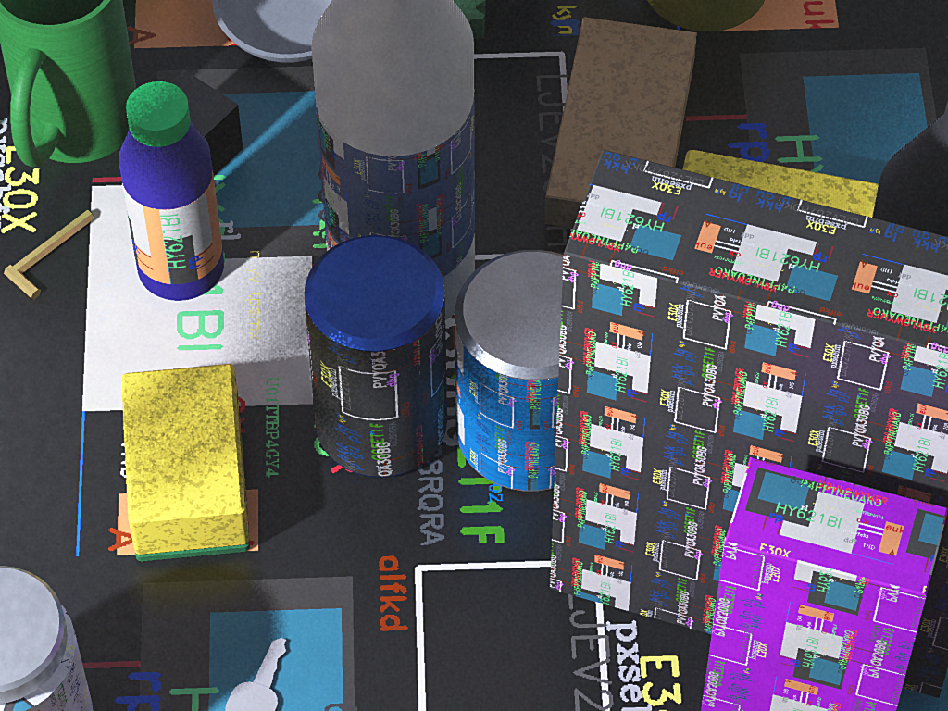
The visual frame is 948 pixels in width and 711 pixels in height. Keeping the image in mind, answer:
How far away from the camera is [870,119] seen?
62.47 inches

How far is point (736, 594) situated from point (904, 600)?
7.6 centimetres

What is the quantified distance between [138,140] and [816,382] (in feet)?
1.278

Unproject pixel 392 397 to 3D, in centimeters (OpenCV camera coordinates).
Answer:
(-3.8, 2.0, 140.0)

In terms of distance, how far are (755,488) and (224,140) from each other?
0.442 m

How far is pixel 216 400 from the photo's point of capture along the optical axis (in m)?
1.442

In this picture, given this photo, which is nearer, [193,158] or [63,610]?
[63,610]

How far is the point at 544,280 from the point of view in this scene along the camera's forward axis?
54.95 inches

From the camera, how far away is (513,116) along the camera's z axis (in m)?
1.589

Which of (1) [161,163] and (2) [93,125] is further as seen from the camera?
(2) [93,125]

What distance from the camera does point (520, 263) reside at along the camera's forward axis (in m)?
1.401

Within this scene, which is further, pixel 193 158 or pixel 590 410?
pixel 193 158

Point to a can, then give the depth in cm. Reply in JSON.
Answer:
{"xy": [378, 355], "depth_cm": 136.7}

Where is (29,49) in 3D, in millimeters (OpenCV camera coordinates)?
(-226, -155, 1494)

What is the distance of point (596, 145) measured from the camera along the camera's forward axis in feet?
5.072

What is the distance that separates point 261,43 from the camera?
161.0 centimetres

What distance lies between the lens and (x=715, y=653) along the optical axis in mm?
1297

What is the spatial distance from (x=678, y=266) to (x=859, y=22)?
0.477 meters
